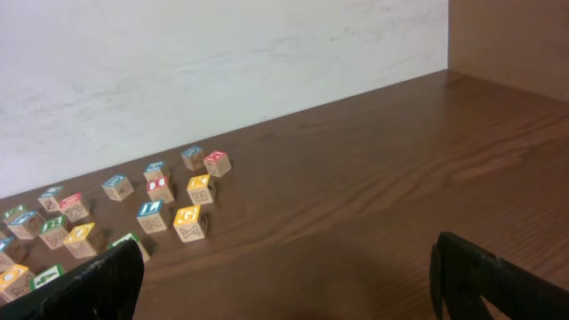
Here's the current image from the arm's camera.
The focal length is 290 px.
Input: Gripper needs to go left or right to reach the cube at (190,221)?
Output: Easy: left.
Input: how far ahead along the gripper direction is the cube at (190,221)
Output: Close to 0.208 m.
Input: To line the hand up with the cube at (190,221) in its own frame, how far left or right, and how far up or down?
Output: The gripper should go 0.109 m to the left and 0.139 m down.
